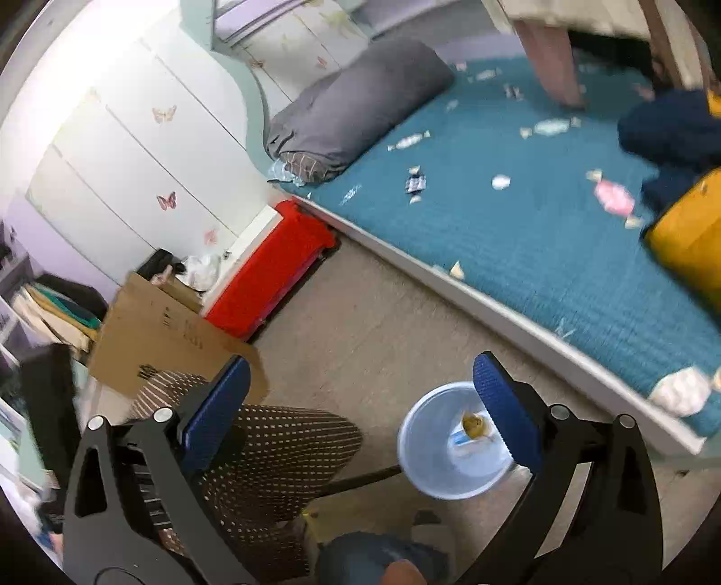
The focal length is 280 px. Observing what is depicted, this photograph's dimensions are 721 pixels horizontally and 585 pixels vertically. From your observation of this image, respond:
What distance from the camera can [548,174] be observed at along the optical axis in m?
0.45

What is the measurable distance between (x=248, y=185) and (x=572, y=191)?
5.148 feet

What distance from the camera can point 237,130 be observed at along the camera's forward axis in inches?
51.53

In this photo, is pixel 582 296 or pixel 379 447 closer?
pixel 582 296

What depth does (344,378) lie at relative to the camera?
1032 millimetres

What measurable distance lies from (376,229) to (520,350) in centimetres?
54.8

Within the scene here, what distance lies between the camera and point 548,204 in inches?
16.56

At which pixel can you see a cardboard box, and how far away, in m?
[167, 333], 0.907 m

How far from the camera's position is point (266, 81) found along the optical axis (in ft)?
4.10

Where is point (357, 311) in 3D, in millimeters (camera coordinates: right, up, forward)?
(-18, -145, 1197)

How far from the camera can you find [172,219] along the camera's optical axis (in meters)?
1.32

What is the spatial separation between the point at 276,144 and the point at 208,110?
1.698 feet

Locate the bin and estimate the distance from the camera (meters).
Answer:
(447, 445), 0.621 meters

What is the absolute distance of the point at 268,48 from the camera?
1143 millimetres

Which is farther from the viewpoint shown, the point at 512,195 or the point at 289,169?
the point at 289,169

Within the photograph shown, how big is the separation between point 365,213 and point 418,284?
42.4cm

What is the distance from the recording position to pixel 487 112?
722 millimetres

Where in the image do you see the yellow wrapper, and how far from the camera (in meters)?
(472, 424), 0.600 meters

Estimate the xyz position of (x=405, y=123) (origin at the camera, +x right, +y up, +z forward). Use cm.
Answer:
(18.0, 63.6, 100.8)
